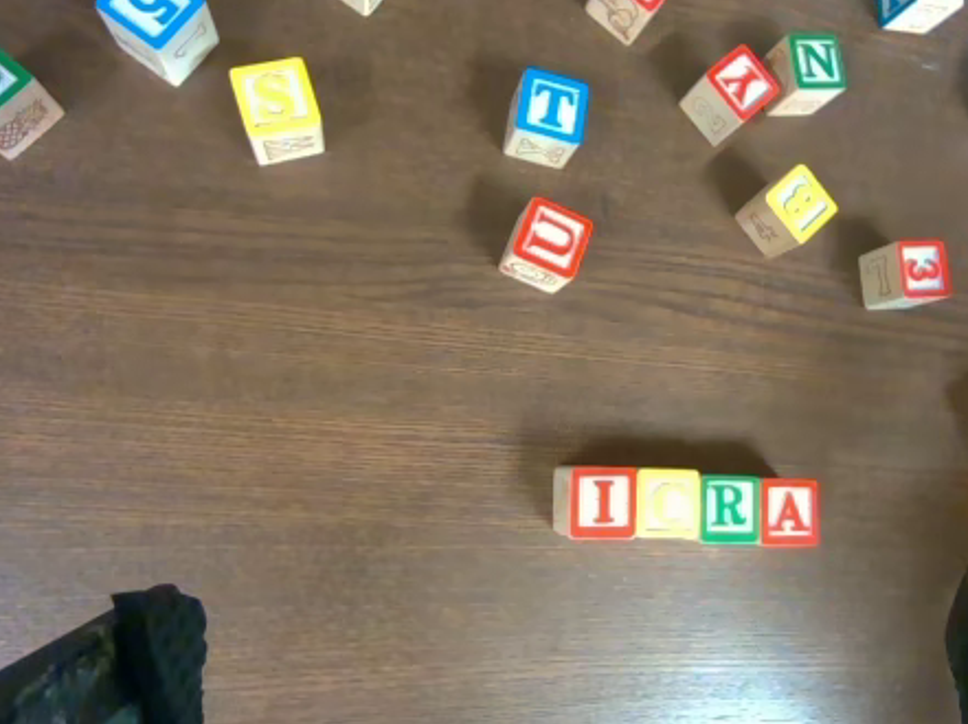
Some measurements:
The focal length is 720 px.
* **the cube at x=273, y=86 real width:** 2.9 cm.
* **the cube at x=273, y=86 distance from lens:** 29.3 cm.
